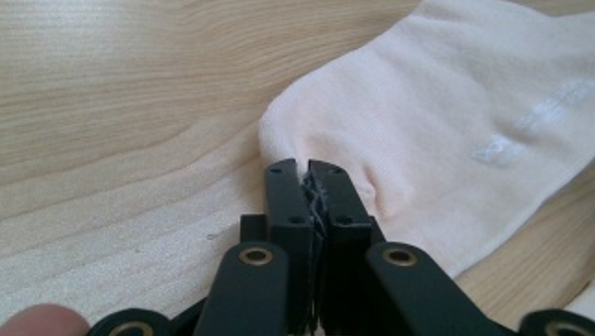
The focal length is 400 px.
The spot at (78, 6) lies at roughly 12.7 centimeters from the camera.
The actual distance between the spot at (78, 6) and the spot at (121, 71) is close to 2.9 centimeters.
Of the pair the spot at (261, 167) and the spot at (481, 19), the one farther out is the spot at (481, 19).
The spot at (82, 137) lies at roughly 10.5 centimeters from the camera.
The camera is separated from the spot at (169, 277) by 9.6 centimeters.
